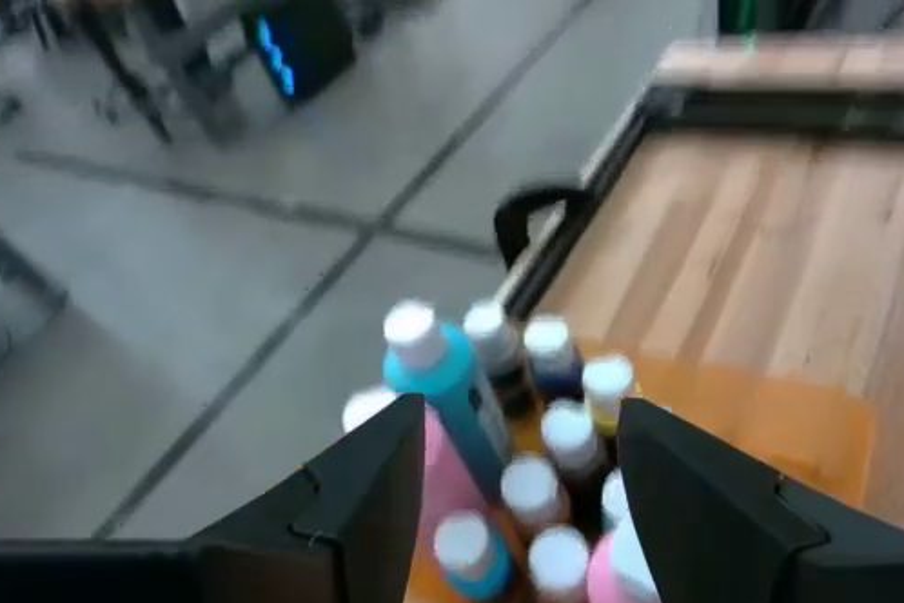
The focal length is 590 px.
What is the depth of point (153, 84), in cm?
329.9
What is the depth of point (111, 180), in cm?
321.6
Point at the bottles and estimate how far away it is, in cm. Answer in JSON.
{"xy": [512, 491], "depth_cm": 28.4}
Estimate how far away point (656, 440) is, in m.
0.09
